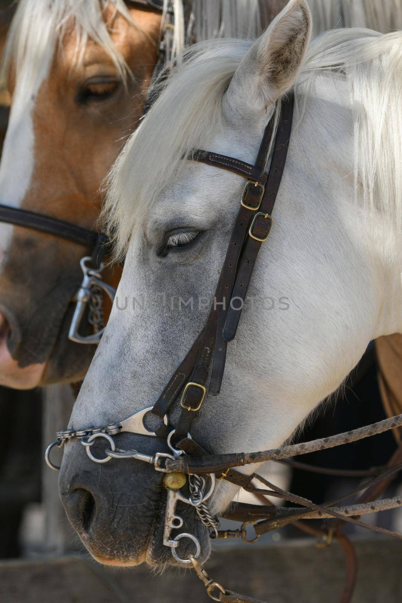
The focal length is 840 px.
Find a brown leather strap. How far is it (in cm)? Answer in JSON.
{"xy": [233, 257], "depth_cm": 89.8}
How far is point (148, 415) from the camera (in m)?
0.905
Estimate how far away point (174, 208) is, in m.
0.912
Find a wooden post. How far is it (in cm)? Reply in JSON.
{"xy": [49, 478], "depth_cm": 148.6}
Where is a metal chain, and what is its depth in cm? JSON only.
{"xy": [202, 506], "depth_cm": 90.7}
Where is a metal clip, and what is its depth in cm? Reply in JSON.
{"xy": [84, 299], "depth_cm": 115.4}
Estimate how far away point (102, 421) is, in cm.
91.5
